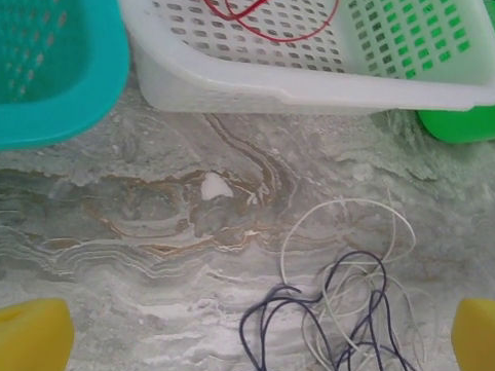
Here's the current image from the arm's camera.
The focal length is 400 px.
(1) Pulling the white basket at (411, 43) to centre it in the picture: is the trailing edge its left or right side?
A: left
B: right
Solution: B
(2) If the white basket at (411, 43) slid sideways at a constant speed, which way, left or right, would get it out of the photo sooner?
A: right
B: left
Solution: A
